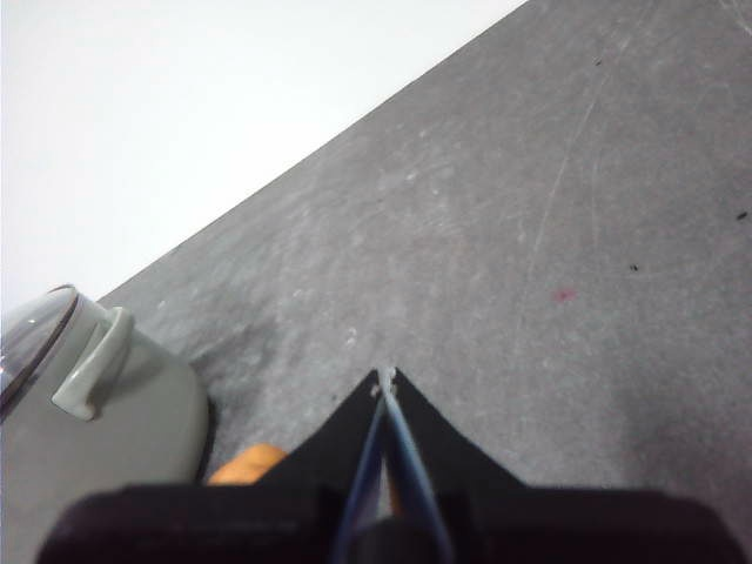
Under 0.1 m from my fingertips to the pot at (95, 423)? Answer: No
